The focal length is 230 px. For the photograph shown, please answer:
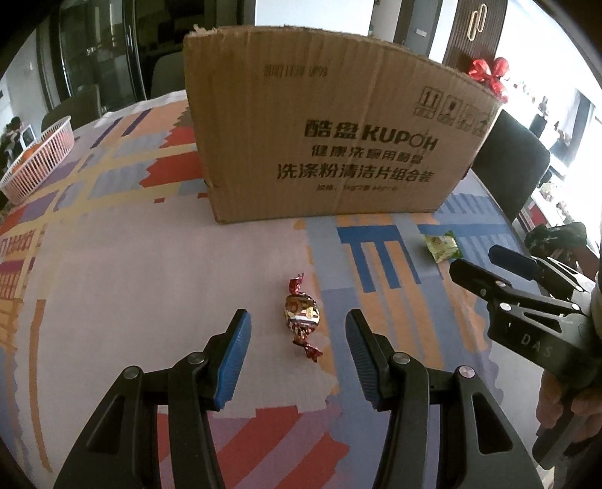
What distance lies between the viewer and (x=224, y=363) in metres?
0.075

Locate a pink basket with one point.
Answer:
(38, 158)

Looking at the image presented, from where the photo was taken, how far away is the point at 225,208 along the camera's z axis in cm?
17.0

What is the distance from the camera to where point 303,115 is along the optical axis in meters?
0.114

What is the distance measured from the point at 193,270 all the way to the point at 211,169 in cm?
7.7

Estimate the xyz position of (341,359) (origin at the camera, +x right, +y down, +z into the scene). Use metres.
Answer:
(0.028, 0.067, 0.137)

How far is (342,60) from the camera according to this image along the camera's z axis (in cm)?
8.5

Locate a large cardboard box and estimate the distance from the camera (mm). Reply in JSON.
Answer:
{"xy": [331, 124], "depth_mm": 121}

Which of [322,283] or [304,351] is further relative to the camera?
[322,283]

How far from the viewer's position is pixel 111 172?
228 mm

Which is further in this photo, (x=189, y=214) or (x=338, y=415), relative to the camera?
(x=189, y=214)

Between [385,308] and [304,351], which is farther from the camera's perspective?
[385,308]

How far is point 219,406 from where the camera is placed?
0.199 ft

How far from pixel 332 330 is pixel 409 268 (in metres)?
0.087

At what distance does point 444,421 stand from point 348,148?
15.5 cm

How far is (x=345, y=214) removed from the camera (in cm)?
20.3

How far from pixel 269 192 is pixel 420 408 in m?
0.156

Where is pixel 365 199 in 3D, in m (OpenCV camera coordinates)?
(0.057, -0.048, 0.186)

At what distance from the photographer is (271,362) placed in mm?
133
